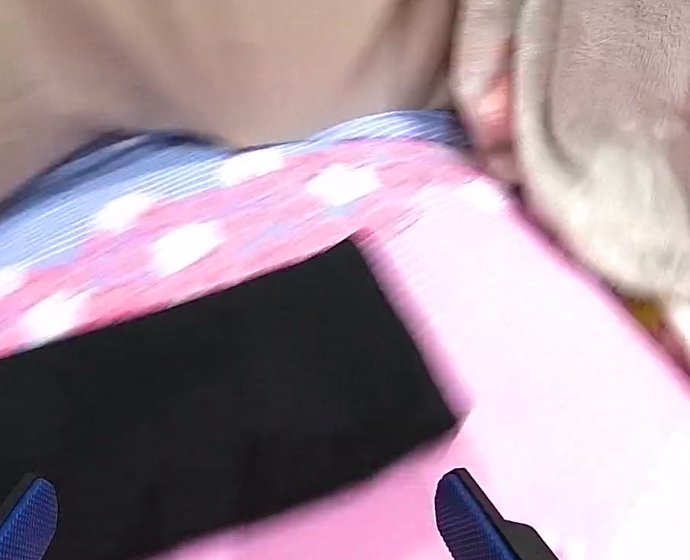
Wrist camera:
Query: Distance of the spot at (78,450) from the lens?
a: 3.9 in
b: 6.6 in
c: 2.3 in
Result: b: 6.6 in
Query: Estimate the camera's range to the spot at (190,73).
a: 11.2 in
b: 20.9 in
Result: a: 11.2 in
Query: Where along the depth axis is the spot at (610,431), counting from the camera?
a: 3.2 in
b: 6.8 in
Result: b: 6.8 in
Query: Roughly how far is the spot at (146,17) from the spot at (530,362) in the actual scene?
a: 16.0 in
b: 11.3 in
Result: b: 11.3 in
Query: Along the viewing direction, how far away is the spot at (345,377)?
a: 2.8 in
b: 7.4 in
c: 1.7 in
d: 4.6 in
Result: b: 7.4 in
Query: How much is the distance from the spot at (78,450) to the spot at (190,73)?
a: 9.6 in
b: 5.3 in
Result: a: 9.6 in
